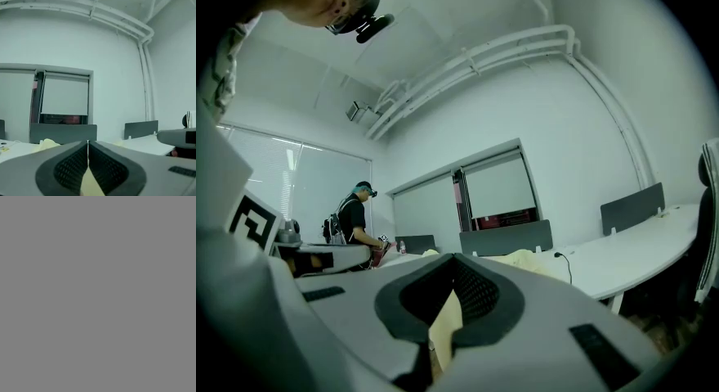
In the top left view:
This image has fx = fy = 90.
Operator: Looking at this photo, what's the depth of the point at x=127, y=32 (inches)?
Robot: About 62.1 inches.
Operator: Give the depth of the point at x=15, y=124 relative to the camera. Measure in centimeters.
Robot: Around 90.5 centimeters.
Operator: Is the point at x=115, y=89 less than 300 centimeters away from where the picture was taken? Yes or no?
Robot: Yes
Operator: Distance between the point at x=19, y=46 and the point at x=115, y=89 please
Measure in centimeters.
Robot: Just about 159.8 centimeters.
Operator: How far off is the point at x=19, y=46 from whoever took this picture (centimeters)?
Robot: Around 92.7 centimeters.
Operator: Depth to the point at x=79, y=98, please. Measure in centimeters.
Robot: About 135.0 centimeters.
